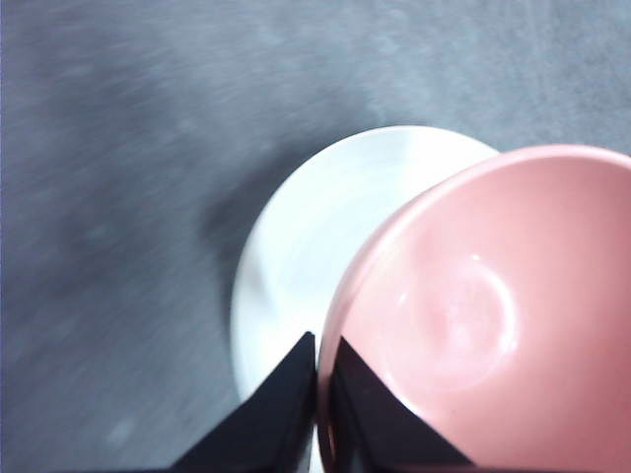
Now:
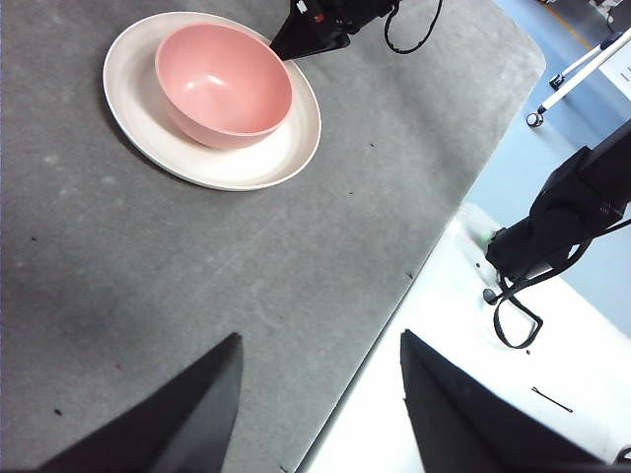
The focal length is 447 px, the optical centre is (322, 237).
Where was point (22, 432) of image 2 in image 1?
out of view
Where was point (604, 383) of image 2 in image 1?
out of view
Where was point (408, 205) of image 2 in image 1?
out of view
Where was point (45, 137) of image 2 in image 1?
[119, 381]
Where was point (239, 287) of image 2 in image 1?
out of view
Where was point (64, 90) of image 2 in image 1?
[169, 275]
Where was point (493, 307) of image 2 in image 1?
out of view
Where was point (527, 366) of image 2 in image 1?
out of view
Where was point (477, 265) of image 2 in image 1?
out of view
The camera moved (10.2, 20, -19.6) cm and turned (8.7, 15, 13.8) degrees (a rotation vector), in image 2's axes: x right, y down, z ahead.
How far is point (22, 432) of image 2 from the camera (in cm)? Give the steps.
Same point in image 1: out of view, so can't triangulate
Depth ≈ 27.4 cm
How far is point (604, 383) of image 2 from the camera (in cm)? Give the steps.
Same point in image 1: out of view, so can't triangulate
Depth ≈ 52.4 cm
